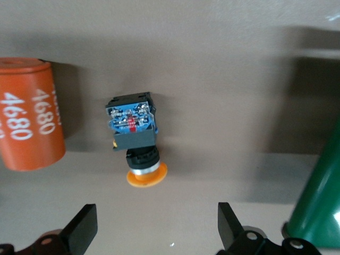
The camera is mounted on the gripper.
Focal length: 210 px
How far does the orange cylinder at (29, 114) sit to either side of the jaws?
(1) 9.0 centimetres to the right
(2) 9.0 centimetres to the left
(2)
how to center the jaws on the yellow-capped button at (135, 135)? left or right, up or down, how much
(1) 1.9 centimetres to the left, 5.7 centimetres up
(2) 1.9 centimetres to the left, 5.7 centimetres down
(1)
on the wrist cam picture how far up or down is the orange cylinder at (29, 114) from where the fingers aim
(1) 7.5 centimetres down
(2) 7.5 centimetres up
(2)
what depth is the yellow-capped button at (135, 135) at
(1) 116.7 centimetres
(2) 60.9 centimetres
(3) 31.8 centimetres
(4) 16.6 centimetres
(4)
